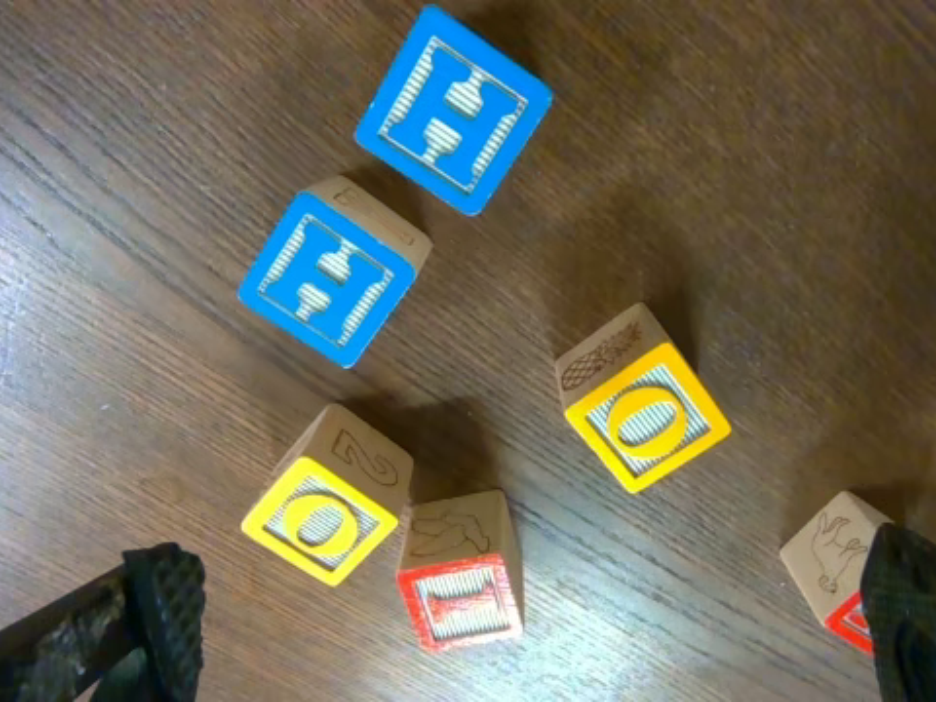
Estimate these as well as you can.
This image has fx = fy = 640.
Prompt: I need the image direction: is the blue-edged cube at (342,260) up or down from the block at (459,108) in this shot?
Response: down

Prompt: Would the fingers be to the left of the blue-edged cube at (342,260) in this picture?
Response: nope

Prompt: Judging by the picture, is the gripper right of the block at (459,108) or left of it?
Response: right

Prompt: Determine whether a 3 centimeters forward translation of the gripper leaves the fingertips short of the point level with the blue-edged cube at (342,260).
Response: yep

